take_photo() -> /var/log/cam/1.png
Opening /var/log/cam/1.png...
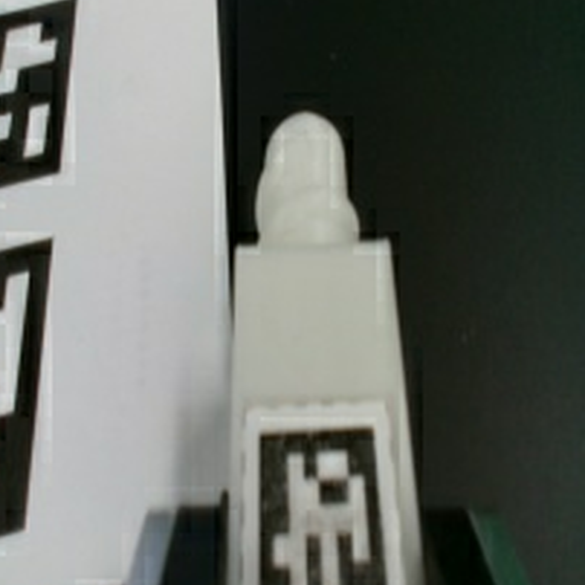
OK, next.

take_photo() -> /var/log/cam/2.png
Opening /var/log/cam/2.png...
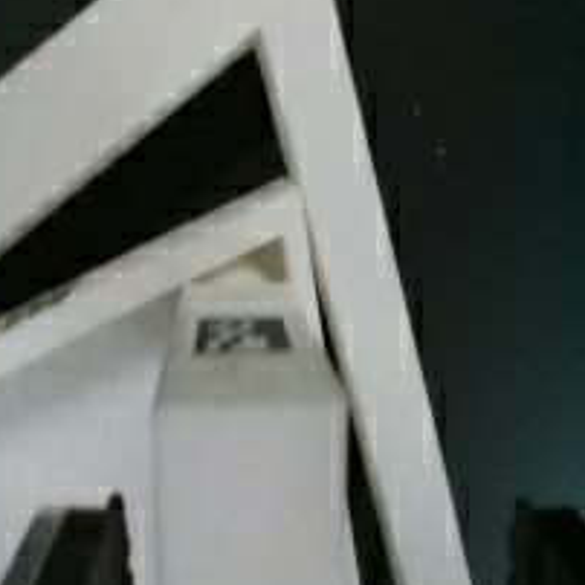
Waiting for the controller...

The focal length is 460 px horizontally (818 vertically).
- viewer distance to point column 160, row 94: 126 mm
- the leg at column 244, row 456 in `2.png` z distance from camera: 78 mm
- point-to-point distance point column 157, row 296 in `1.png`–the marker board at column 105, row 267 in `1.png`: 17 mm
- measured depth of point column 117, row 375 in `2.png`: 158 mm
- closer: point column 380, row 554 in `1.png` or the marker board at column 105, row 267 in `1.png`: Point column 380, row 554 in `1.png`
